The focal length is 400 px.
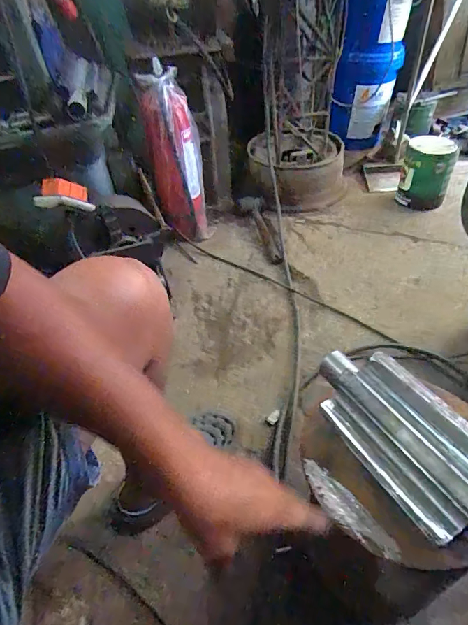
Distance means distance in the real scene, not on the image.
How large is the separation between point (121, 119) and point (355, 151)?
115.1 cm

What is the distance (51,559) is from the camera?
2.200ft

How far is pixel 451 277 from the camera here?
1194 mm

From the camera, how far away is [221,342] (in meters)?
1.057

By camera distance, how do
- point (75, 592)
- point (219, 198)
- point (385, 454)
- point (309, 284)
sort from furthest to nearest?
point (219, 198), point (309, 284), point (75, 592), point (385, 454)

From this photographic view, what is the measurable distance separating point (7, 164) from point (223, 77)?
0.899 meters

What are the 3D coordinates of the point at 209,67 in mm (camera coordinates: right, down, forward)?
(-90, -890, 1438)

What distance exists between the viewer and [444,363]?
0.962 meters

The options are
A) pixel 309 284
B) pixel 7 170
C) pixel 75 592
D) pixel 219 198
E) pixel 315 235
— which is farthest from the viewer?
pixel 219 198

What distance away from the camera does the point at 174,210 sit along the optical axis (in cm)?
134.5

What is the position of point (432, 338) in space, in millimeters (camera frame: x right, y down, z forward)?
(538, 71, 1075)

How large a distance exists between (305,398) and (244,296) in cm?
39.1

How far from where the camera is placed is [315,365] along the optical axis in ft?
3.231

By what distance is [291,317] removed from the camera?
44.02 inches

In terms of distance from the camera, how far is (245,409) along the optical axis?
89.3 centimetres

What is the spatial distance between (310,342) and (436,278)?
485 millimetres

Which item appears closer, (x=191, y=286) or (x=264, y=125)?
(x=191, y=286)

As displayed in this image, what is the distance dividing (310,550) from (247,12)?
5.335 feet

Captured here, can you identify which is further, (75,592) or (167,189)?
(167,189)

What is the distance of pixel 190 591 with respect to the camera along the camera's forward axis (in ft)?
2.159

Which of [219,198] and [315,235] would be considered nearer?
[315,235]

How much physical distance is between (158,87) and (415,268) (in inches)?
36.90

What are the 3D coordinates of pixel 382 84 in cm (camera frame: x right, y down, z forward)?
(65.5, -100.3, 174.4)
